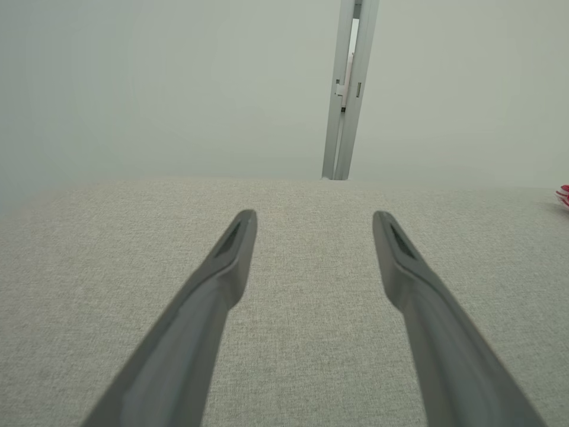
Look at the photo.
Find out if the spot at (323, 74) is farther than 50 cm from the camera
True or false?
True
